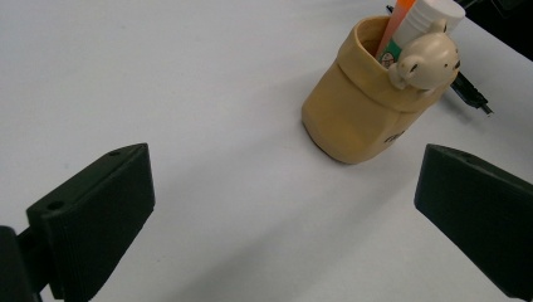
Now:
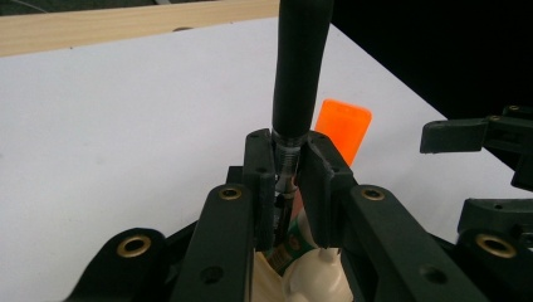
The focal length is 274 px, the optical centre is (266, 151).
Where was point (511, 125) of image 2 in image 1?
moved
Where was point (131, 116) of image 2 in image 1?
[218, 13]
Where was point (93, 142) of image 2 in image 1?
[191, 27]
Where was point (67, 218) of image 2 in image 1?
[179, 73]
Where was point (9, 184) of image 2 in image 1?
[133, 46]
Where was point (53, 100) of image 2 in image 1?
out of view
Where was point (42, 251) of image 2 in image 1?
[165, 91]
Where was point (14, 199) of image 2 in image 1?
[139, 56]
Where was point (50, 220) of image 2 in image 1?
[167, 73]
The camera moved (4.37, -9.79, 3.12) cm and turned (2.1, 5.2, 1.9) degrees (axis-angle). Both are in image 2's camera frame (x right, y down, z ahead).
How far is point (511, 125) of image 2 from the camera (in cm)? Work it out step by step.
Match in image 1: it moved, so can't triangulate
Depth: about 17.3 cm
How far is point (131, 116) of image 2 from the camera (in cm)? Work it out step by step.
Match in image 1: (218, 13)
Lens distortion: small
With the camera's turn undone = (218, 13) rotated by (-2.1, -5.2, -1.9) degrees = (189, 25)
Parallax in y = 25 - 116 = -91 px
Pixels from centre = 25 - 151 = -126 px
Depth = (focal length * move down - pixels from centre * move ahead) / parallax = (274 * (-9.79) - (-126) * 3.12) / (-91) = (-2682.46 - (-393.12)) / (-91) = -2289.34 / (-91) = 25.2 cm
